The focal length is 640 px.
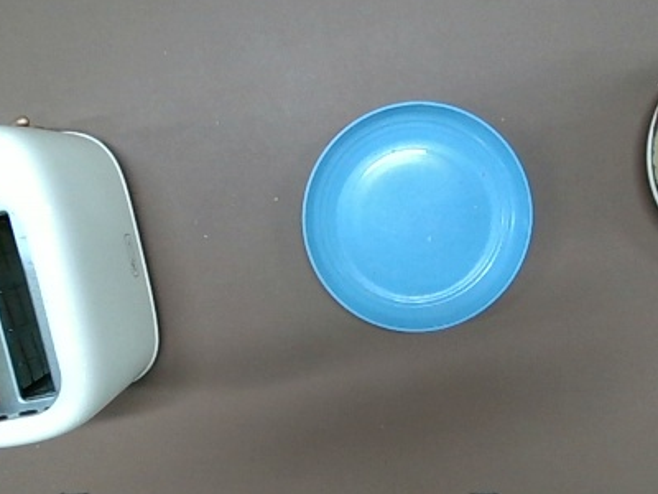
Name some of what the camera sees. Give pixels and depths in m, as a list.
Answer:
- toaster (81, 277): 0.441 m

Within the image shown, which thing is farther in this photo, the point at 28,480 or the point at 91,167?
the point at 28,480

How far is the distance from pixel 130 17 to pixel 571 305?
0.47 m

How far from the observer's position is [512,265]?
1.833 feet

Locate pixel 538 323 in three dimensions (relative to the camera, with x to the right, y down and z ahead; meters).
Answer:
(0.193, 0.070, 0.585)

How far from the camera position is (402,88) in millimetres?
566

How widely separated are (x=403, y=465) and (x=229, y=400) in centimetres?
17.7

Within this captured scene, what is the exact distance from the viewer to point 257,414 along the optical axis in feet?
1.97

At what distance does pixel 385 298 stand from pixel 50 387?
28.6 cm

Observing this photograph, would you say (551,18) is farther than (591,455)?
No

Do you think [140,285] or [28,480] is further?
[28,480]

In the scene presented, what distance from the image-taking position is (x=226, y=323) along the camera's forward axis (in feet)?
1.94

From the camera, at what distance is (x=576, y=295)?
582 mm

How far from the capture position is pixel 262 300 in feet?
1.93

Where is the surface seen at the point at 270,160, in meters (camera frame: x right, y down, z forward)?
(-0.053, -0.077, 0.575)

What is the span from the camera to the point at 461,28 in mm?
560

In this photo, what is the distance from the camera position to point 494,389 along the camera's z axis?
592mm

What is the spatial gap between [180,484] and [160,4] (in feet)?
1.46
